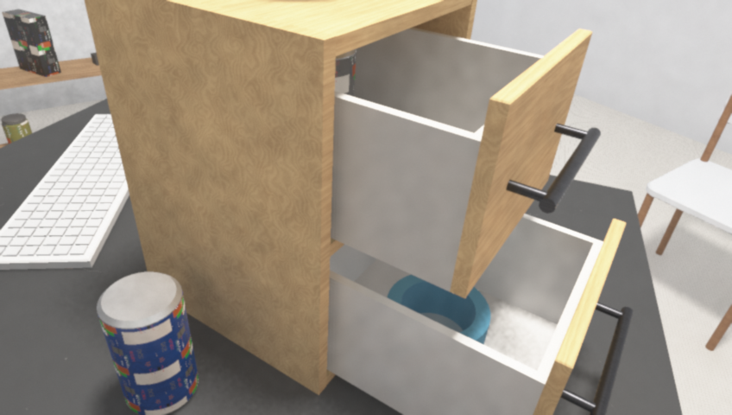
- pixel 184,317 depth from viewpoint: 0.436 m
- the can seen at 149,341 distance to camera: 0.408 m
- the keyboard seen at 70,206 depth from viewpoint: 0.698 m
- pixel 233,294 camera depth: 0.495 m
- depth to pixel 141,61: 0.411 m
